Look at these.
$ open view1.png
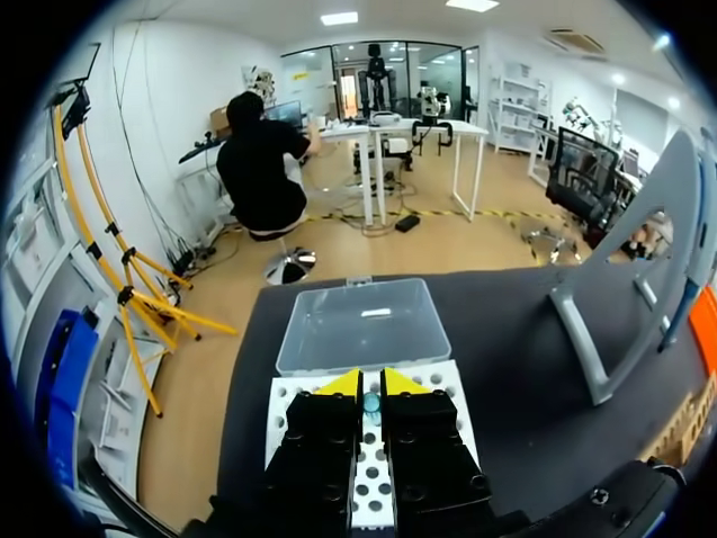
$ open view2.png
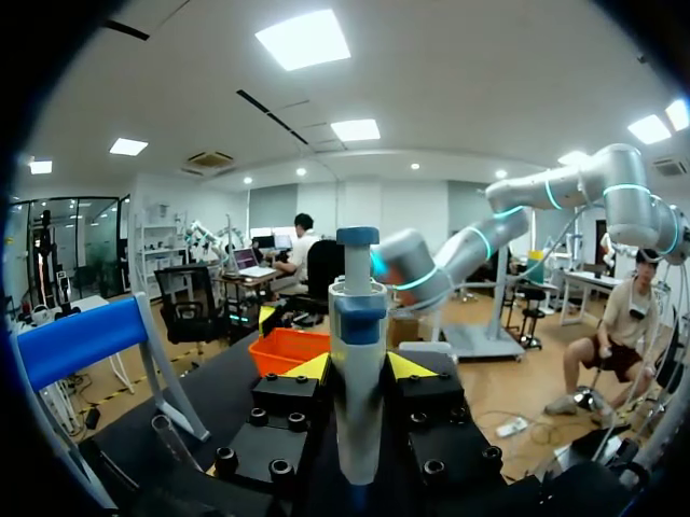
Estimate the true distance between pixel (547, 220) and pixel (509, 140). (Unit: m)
3.26
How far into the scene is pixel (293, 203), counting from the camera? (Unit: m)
5.65
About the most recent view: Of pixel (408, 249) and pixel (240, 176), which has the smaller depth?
pixel (408, 249)
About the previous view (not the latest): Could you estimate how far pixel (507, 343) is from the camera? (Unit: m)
0.21
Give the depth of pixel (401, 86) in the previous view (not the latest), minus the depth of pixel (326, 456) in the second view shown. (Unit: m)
3.72
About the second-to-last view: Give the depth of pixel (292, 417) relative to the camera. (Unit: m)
0.07
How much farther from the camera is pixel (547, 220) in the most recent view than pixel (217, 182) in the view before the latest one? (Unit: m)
2.20
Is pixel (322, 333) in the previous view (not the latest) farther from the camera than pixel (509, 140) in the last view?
no
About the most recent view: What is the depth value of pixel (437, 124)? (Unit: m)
2.46
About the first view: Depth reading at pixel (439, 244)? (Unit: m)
1.57
